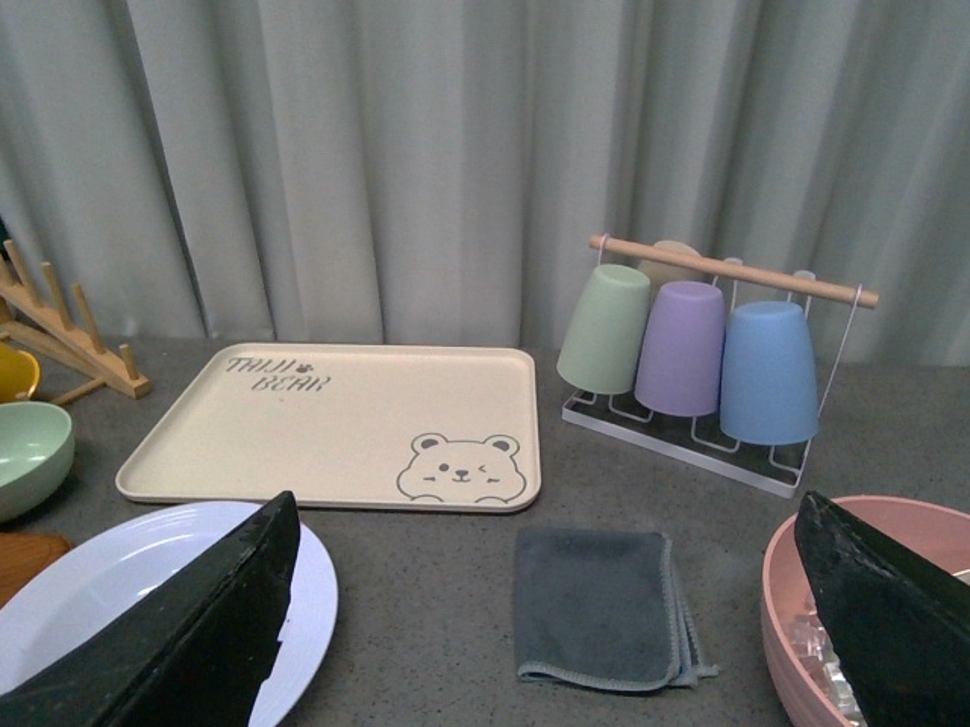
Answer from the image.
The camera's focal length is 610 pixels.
Q1. After a 40 centimetres push forward along its pointing axis, is the end effector still shy of the grey cloth at (603, 621)? Return a boolean.
A1. False

Q2. Quick one: lateral offset from the jaws to the pink bowl at (928, 529) (cm)? A rough figure will do. Count right as positive.
A2. 28

Q3. In the tool frame, where vertically is the grey cloth at (603, 621) compared with the gripper's line of pointing (cm)? A rough figure will do. Positive means up.
A3. -29

Q4. Teleop check — nudging the hand 13 centimetres forward, would it still be short of the pink bowl at (928, 529)? Return a boolean.
A4. True

Q5. What's the vertical misalignment between the gripper heading and the pink bowl at (928, 529), seen in the wrist cam (cm)? A rough figure will do. Positive means up.
A5. -21

